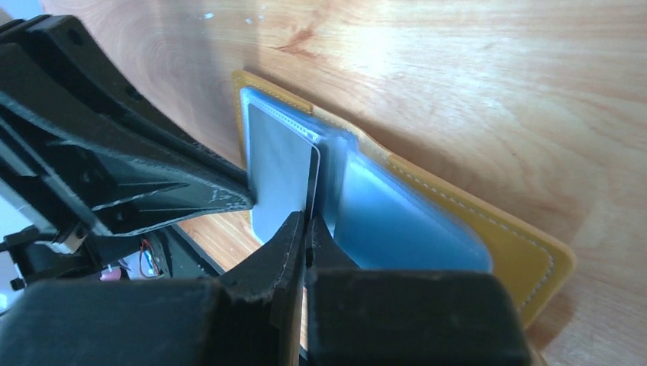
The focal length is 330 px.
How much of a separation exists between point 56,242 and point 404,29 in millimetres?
191

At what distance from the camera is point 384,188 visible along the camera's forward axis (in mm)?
114

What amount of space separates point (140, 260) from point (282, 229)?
1.662 ft

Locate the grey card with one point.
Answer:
(278, 168)

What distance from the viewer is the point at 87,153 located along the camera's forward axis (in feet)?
0.522

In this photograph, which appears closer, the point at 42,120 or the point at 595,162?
the point at 595,162

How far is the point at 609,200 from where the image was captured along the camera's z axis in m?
0.080

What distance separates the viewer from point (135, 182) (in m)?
0.171

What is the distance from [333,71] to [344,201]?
0.052m

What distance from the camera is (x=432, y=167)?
112mm

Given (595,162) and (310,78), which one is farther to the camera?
(310,78)

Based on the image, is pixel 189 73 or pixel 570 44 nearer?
pixel 570 44

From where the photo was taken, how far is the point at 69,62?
14.7 centimetres

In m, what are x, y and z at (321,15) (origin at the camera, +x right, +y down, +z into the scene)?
(0.001, -0.063, 0.125)

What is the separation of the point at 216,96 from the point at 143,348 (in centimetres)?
19.4

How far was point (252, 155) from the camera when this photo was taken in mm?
170

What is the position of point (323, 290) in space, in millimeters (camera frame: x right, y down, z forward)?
(0, 11, 33)

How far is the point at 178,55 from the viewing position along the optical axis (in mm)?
223

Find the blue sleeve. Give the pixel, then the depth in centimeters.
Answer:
(397, 221), 11.4 centimeters
